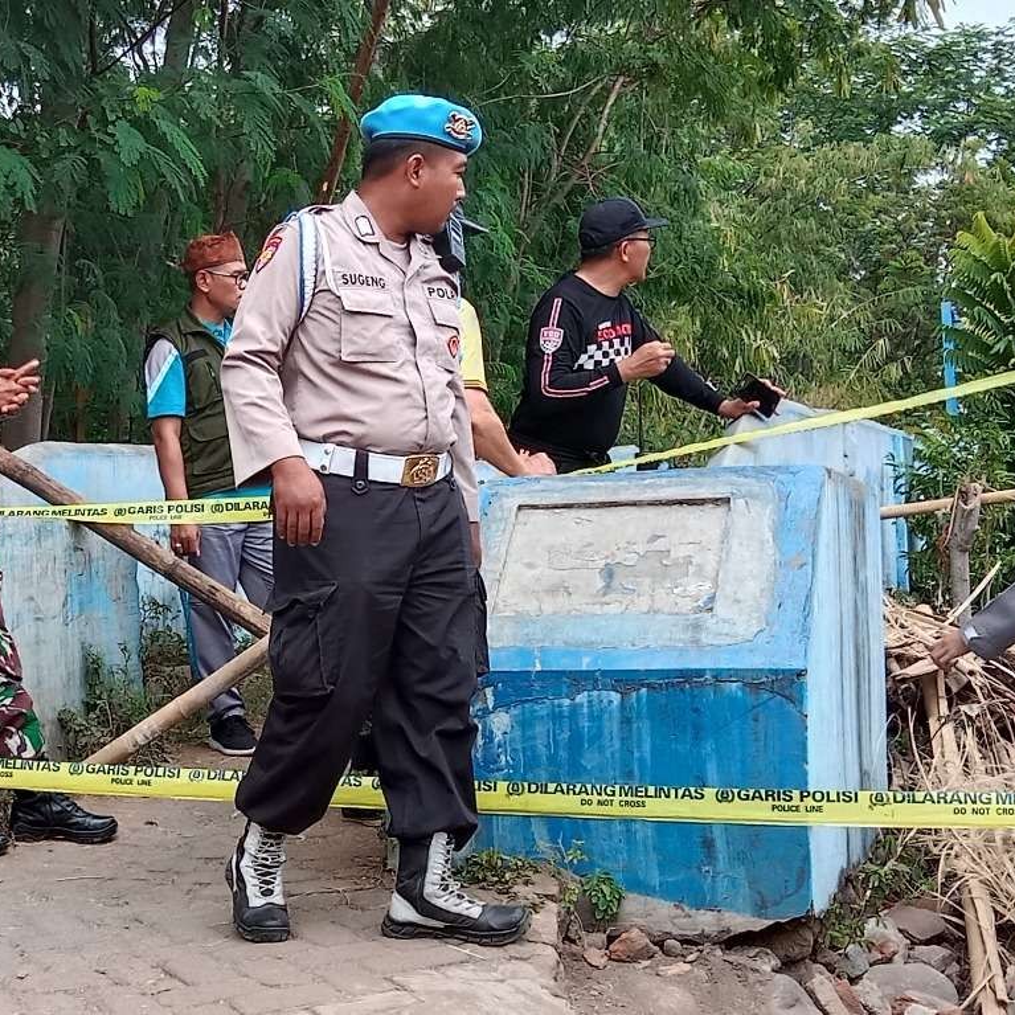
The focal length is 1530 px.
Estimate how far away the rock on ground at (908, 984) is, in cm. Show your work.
Endpoints: (859, 987), (953, 983)
Real size: about 25.6 cm
Apparent size = sqrt((953 - 859)^2 + (987 - 983)^2) = 94 px
Depth = focal length * real size / apparent size = 1530 * 25.6 / 94 = 416.7 cm
